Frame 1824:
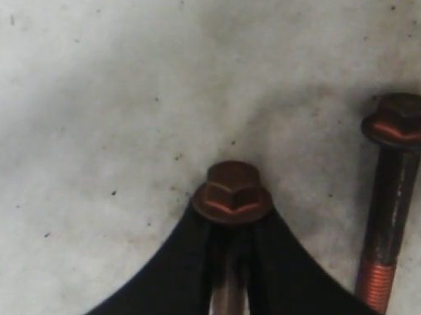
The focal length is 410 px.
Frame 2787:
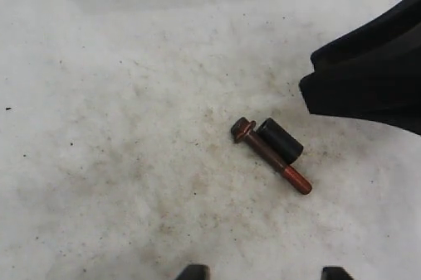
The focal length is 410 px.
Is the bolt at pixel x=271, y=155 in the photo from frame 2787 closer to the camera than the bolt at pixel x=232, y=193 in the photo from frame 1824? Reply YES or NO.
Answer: NO.
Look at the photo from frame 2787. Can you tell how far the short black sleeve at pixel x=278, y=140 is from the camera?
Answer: About 0.29 m.
